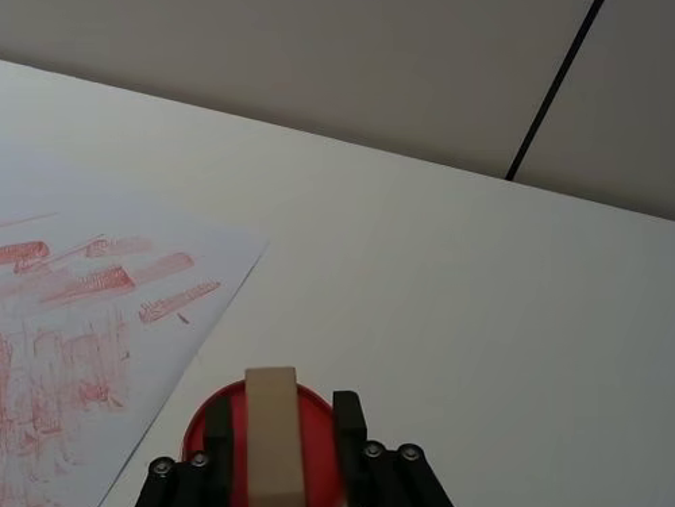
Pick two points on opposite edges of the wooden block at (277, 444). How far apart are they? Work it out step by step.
Real size ≈ 1.6 cm
Opposite edges: (247, 446), (301, 443)
Size in the image = √((301 - 247)² + (446 - 443)²) = 54 px
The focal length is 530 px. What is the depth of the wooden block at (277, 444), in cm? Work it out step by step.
Depth = focal length · real size / size in the image = 530 · 1.6 / 54 = 15.7 cm
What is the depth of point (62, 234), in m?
0.275
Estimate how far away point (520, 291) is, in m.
0.263
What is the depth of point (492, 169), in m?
0.323
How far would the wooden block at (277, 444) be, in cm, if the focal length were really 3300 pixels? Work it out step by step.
Depth = focal length · real size / size in the image = 3300 · 1.6 / 54 = 97.8 cm
